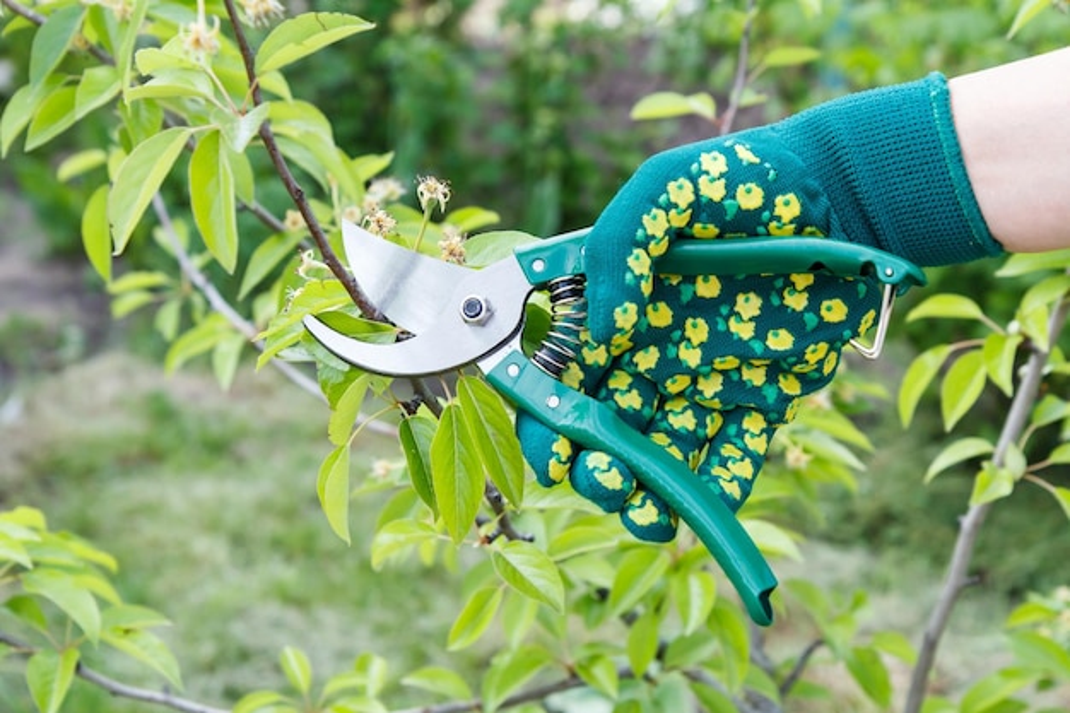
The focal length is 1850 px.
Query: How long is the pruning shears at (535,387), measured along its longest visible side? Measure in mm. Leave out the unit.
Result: 190
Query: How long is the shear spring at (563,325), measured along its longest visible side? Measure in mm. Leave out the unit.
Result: 34
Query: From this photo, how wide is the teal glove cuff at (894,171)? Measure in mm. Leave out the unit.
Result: 76
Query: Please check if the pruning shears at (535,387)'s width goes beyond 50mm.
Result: yes
